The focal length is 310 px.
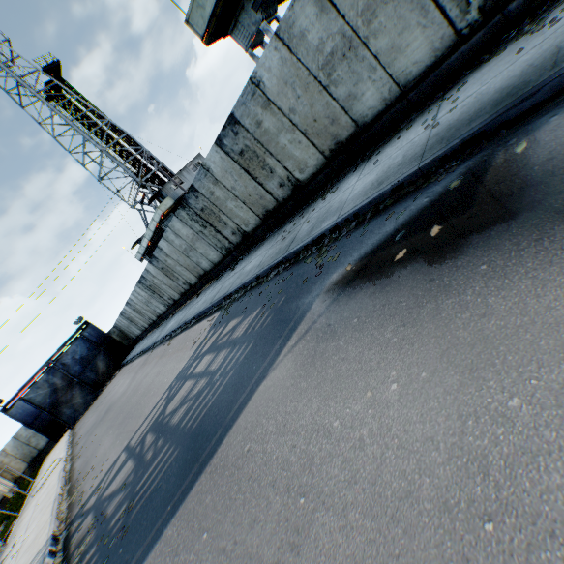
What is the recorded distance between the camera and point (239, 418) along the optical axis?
431 cm

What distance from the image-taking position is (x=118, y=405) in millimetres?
14879

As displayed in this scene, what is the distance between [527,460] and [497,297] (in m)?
1.19

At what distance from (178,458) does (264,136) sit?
821 cm

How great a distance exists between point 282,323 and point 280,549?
333 centimetres

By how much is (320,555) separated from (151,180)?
4267 centimetres

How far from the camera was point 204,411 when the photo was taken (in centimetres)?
550

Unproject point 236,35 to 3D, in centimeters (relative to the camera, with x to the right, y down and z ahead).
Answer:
(-177, -944, 1198)

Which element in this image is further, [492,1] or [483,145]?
[492,1]

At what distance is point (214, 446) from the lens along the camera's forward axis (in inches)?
170

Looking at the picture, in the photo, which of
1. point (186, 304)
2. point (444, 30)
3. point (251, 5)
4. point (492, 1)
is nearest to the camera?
point (492, 1)

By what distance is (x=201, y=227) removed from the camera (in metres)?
13.6

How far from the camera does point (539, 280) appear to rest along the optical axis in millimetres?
2246

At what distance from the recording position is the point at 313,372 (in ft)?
11.9

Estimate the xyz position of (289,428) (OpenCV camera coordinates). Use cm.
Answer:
(8, 156, 329)

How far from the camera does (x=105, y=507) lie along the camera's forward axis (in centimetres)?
620

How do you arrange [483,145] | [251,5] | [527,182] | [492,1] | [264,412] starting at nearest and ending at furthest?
[527,182]
[264,412]
[483,145]
[492,1]
[251,5]

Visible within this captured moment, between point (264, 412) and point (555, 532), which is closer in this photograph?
point (555, 532)

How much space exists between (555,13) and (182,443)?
29.0 feet

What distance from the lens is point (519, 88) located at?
4.00 metres

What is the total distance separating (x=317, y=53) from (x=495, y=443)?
7.86 meters

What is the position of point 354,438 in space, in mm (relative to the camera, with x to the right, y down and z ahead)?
(590, 1287, 2536)

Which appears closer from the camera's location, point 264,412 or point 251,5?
point 264,412
